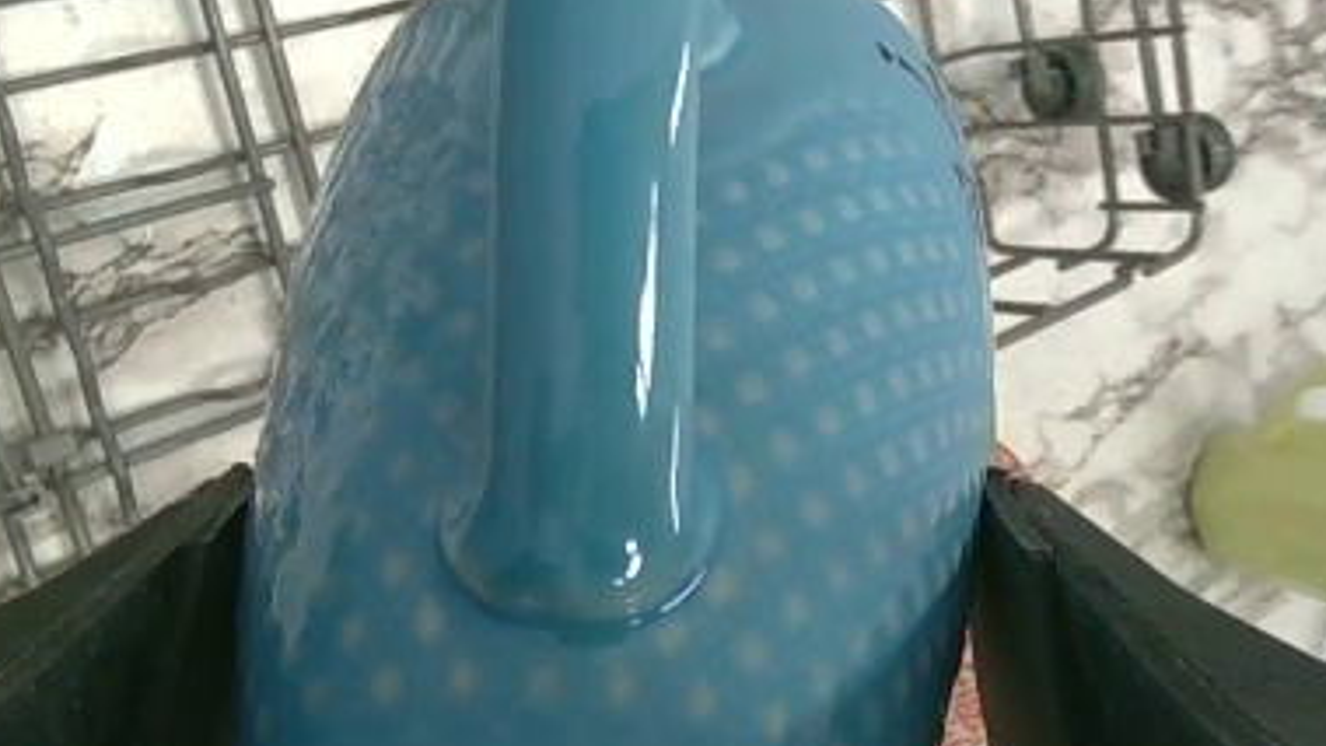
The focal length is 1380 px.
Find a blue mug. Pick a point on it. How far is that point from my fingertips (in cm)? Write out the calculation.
Where the fingertips would meet: pixel (628, 513), depth ≈ 14.9 cm
Blue mug: pixel (628, 443), depth ≈ 9.5 cm
Ahead = object depth − fingertip depth = 9.5 − 14.9 = -5.4 cm
Right of the fingertips ≈ 0.2 cm
Down from the fingertips ≈ -1.2 cm
Distance = √(ahead² + right² + down²) = √((-5.4)² + 0.2² + (-1.2)²) = 5.5 cm
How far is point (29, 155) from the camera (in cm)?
33.4
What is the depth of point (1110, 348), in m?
0.594
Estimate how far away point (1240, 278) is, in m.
0.649
